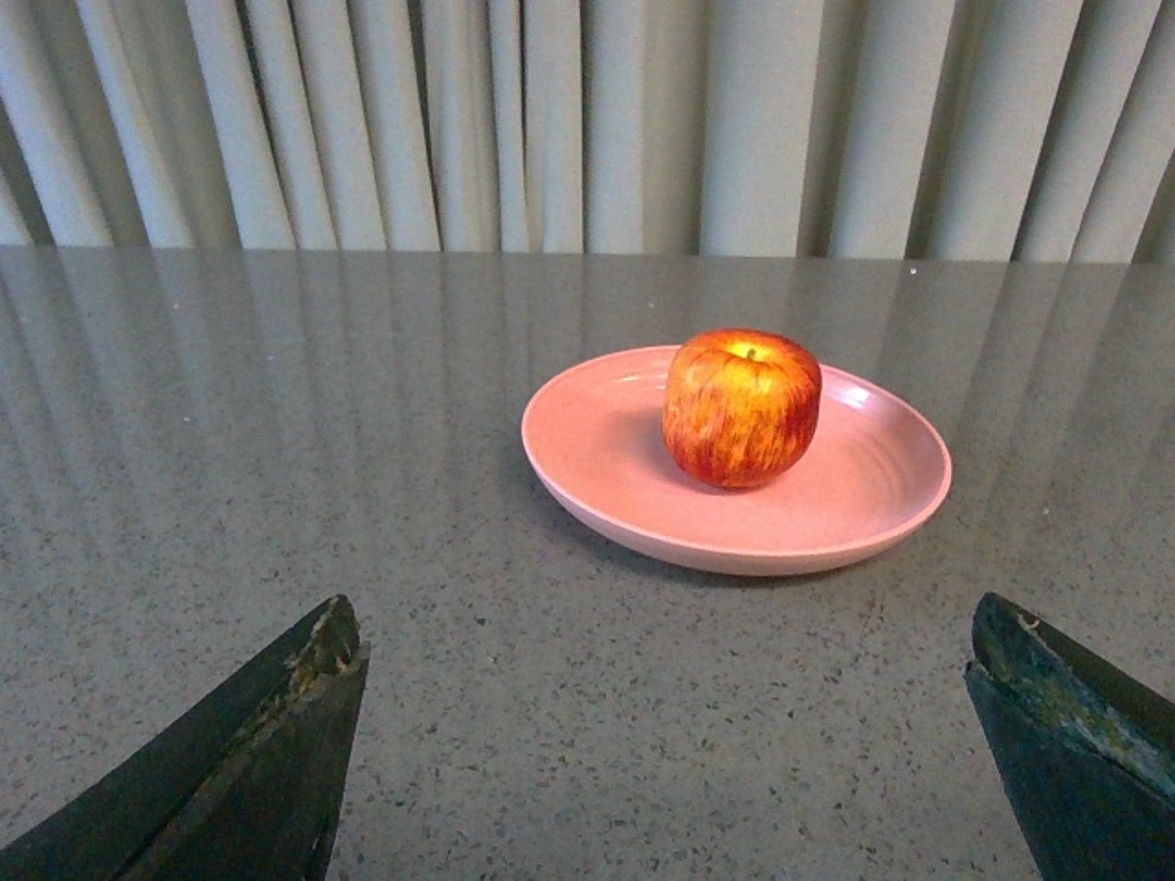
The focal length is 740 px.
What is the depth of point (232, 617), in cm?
26.5
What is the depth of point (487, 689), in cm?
23.7
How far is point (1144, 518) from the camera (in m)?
0.329
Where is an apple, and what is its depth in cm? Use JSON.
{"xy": [740, 413], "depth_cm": 29.9}
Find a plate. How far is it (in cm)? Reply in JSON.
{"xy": [871, 478], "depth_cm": 34.2}
